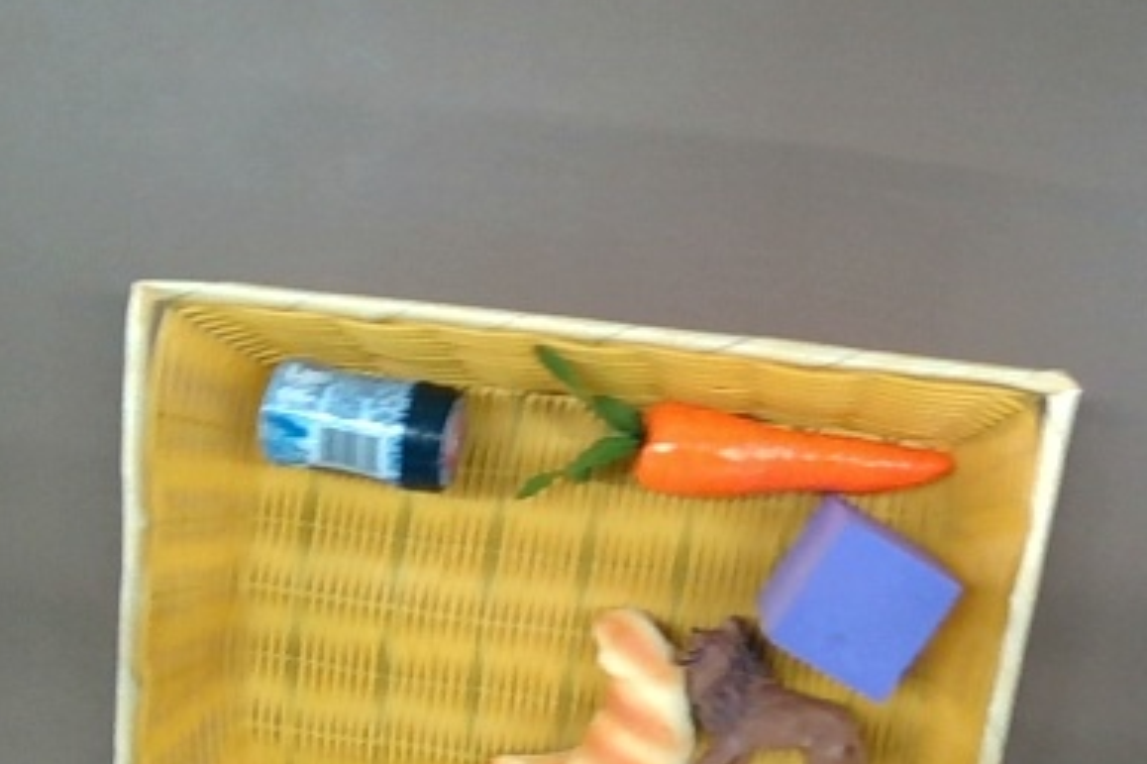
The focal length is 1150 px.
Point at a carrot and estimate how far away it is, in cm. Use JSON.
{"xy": [696, 453], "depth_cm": 50.1}
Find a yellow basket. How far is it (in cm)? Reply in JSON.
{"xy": [340, 640], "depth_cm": 55.4}
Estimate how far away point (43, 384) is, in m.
0.539
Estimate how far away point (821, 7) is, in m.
0.507
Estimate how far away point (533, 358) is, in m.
0.494
